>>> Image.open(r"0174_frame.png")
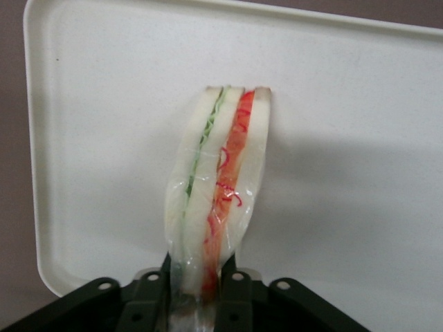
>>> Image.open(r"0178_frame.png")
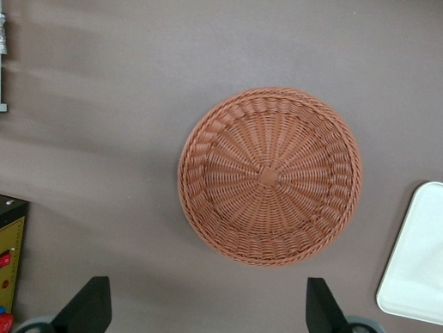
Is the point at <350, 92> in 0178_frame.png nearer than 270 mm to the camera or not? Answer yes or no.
No

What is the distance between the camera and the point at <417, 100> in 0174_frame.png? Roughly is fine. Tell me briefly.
Close to 183 mm.

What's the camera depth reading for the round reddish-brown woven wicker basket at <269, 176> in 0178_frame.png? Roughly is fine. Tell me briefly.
The depth is 565 mm.

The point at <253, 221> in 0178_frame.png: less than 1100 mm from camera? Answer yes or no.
Yes

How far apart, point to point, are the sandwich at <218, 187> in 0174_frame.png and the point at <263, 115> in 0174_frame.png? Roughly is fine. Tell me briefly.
Roughly 61 mm in a straight line.

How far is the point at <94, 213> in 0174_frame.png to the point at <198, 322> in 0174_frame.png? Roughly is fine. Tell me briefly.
Around 157 mm, point to point.

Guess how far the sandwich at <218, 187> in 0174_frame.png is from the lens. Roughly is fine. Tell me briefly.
147 mm, roughly.

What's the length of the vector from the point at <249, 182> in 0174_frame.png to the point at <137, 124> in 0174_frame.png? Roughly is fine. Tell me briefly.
110 mm or so.

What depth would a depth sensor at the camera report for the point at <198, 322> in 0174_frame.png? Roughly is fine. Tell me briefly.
I'd estimate 121 mm.

